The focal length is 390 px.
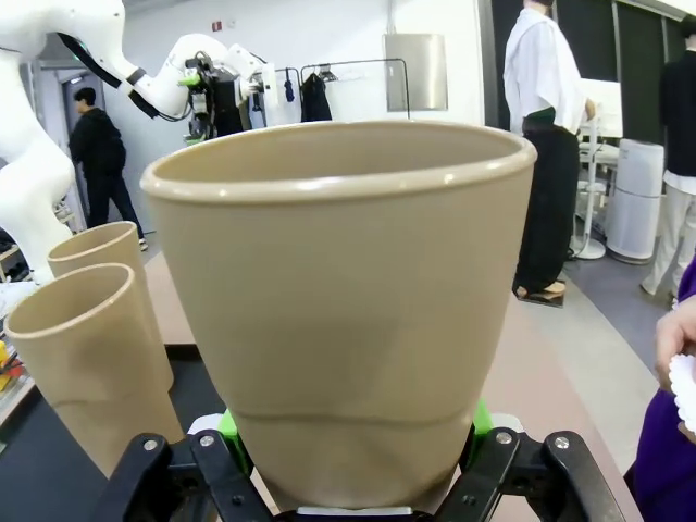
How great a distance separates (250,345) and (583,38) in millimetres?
4512

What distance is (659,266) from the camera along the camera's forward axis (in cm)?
175.8

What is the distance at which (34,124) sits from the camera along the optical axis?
0.516 metres

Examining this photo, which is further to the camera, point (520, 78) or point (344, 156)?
point (520, 78)

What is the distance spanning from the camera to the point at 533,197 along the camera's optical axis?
1.869 meters

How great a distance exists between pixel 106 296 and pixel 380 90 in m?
3.796

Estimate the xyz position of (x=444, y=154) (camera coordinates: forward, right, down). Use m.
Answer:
(0.104, 0.025, -0.032)

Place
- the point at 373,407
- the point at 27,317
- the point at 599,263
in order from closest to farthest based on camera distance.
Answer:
the point at 373,407 < the point at 27,317 < the point at 599,263

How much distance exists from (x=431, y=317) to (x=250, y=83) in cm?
68.0

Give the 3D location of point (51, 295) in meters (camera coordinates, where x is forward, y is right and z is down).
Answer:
(0.201, -0.194, 0.015)

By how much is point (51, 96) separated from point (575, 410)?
5.119 meters

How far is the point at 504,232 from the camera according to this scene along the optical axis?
63 millimetres

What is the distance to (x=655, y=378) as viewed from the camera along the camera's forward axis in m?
1.299

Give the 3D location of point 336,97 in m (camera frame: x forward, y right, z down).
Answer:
(3.570, -0.165, -1.693)

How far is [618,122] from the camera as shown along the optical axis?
7.074ft

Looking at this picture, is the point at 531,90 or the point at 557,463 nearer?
the point at 557,463

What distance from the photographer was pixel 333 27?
130.13 inches

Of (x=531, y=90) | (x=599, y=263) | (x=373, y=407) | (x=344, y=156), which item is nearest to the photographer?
(x=373, y=407)

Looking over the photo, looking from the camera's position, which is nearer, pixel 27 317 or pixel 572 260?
pixel 27 317

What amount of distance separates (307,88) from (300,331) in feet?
12.377

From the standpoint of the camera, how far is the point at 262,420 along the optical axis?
79 millimetres

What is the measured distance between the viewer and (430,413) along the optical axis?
7.7 centimetres

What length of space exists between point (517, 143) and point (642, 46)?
16.141 feet
